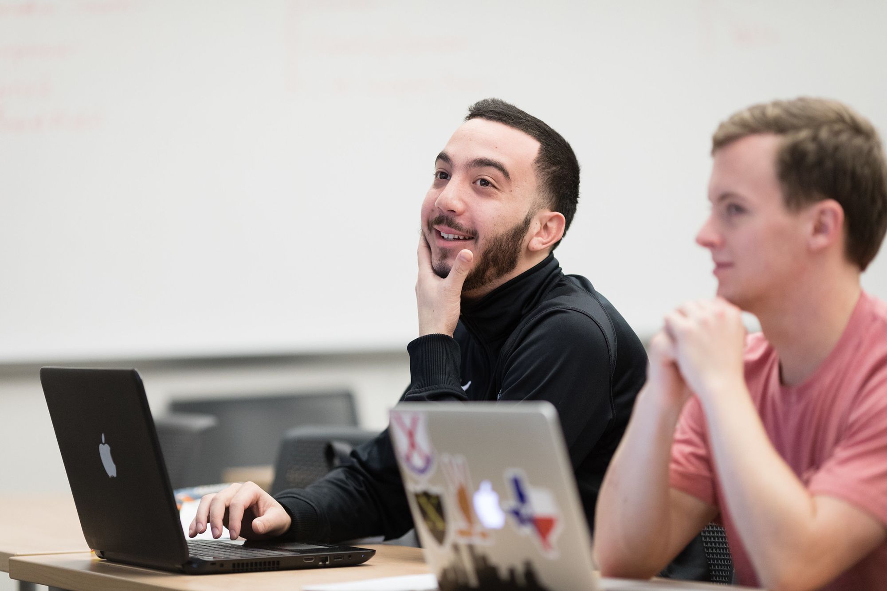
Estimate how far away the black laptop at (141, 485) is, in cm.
430.4
